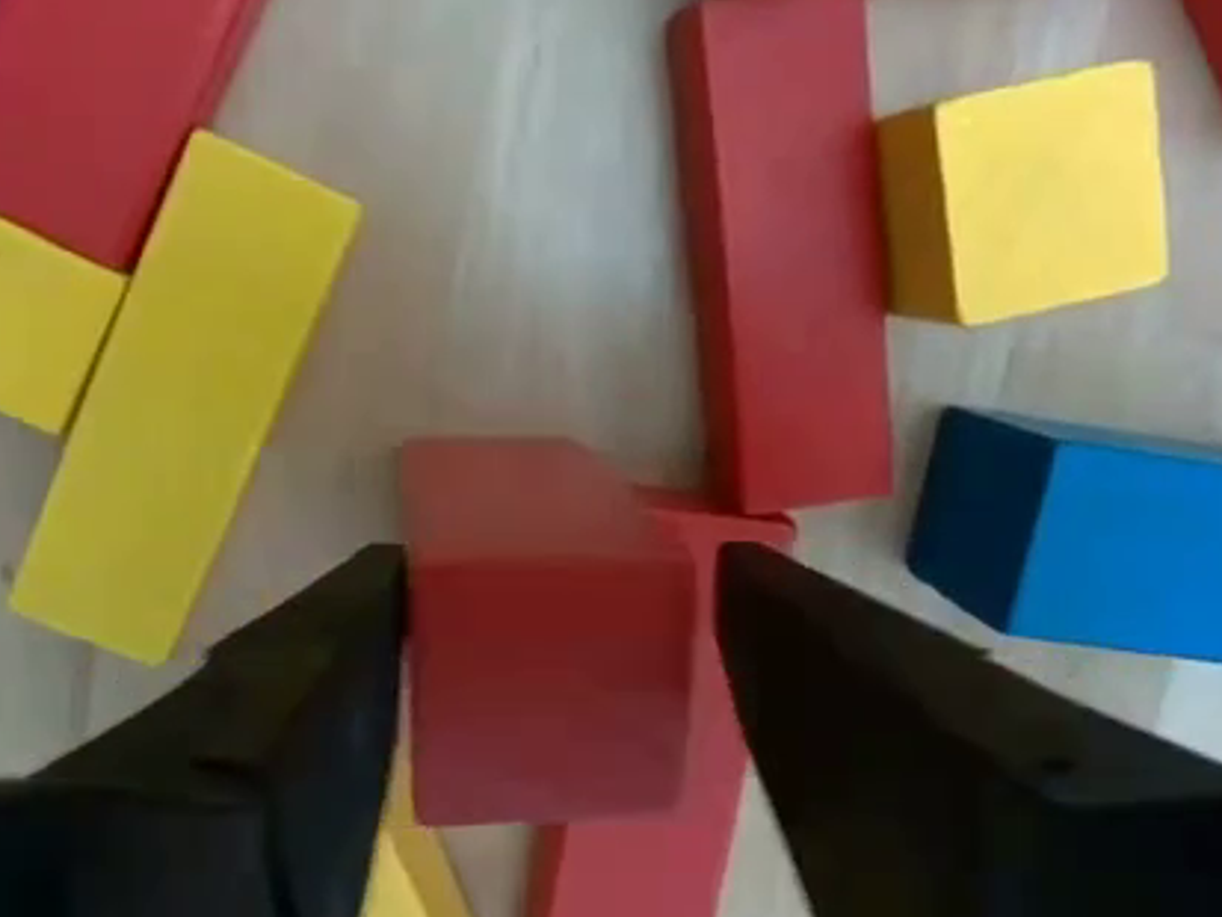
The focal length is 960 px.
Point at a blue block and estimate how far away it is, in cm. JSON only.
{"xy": [1128, 542], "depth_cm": 13.6}
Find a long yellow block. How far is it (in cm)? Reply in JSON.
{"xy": [252, 235], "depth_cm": 13.3}
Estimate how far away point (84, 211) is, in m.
0.132
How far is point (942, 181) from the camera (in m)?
0.125
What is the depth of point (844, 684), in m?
0.077
